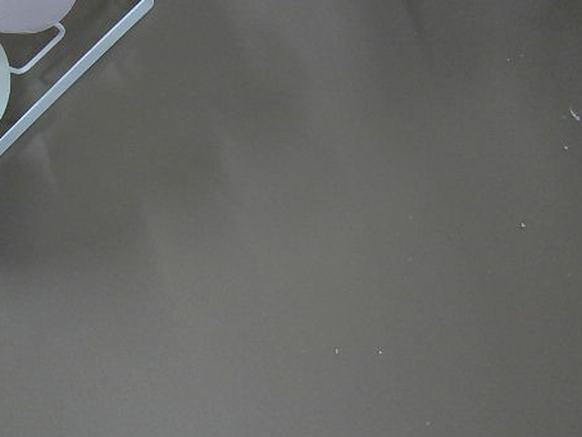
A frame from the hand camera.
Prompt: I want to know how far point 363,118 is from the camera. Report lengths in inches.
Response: approximately 14.9 inches

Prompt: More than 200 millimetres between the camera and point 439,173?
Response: yes

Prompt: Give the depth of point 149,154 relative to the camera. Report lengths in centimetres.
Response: approximately 39.0 centimetres

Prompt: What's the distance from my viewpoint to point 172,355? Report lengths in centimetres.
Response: approximately 38.9 centimetres

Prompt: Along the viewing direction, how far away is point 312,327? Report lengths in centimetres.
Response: approximately 38.1 centimetres

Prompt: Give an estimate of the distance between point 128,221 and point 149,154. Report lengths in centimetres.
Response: approximately 4.6 centimetres

